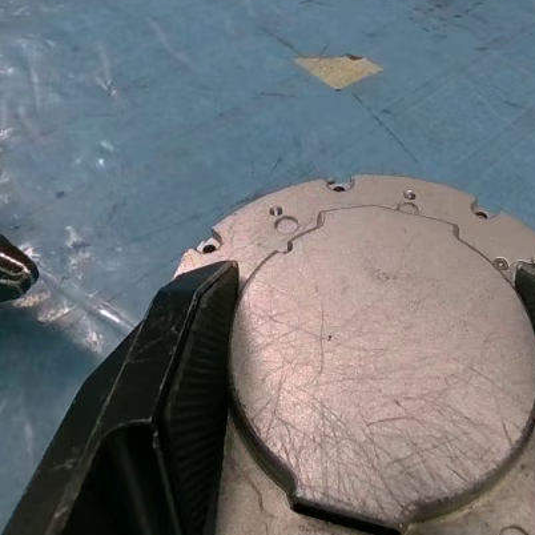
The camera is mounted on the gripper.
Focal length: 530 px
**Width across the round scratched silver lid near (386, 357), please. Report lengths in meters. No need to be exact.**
Approximately 0.05 m.

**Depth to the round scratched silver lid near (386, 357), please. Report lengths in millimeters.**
Roughly 90 mm.

